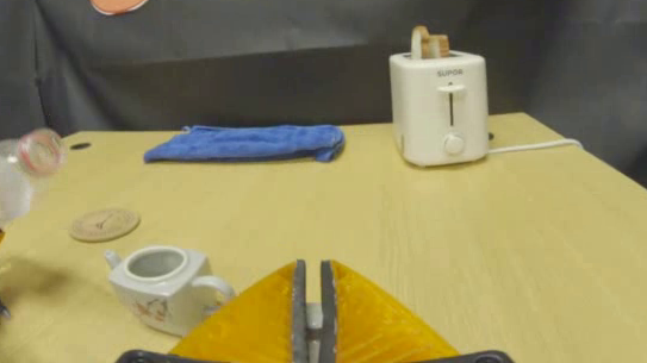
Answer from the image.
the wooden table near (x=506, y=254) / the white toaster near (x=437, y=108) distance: 25 cm
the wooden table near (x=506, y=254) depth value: 29 cm
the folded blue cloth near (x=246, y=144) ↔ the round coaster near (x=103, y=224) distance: 29 cm
